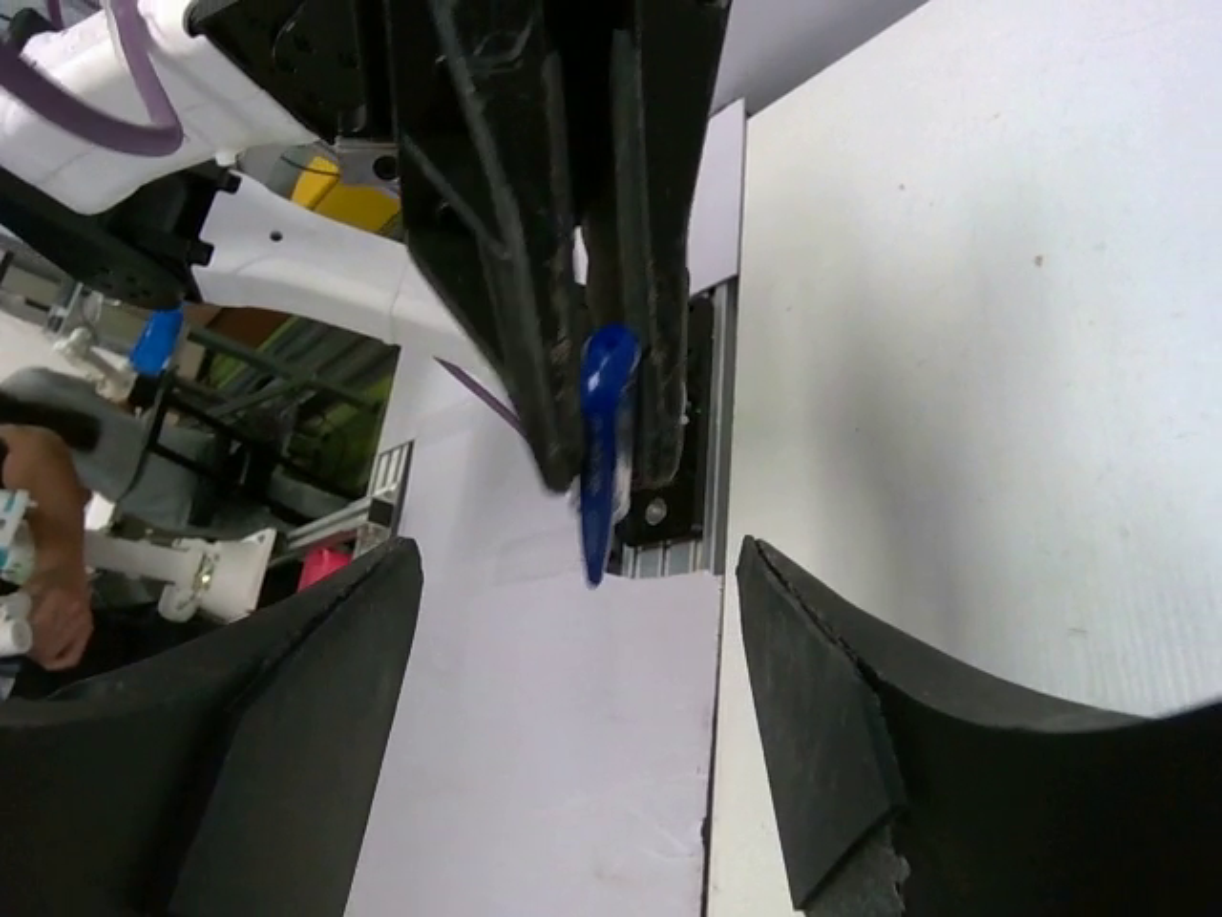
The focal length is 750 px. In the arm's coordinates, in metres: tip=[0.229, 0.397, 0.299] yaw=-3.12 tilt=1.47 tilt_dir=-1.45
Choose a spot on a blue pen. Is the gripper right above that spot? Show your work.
Blue pen: at (613, 352)
Going straight down, the gripper lands at: (1056, 749)
Error right in the image ≈ 0.035 m (as if seen from straight overhead; perspective puts the point's pixel left of the landing spot)
Error up in the image ≈ 0.014 m
Image right, in the arm's axes = (cos(yaw), sin(yaw)) = (cos(-3.12), sin(-3.12)) = (-1.000, -0.022)
Image up, in the arm's axes = (-sin(yaw), cos(yaw)) = (0.022, -1.000)
Move = error right · image right + error up · image up = 0.035 · (-1.000, -0.022) + 0.014 · (0.022, -1.000) = (-0.035, -0.015) m
New position = tip + move = (0.229, 0.397) + (-0.035, -0.015) = (0.194, 0.382) m
Length of the move = √((-0.035)² + (-0.015)²) = 0.038 m
Lined up (within 0.02 m)? 0.038 ≥ 0.02, so no
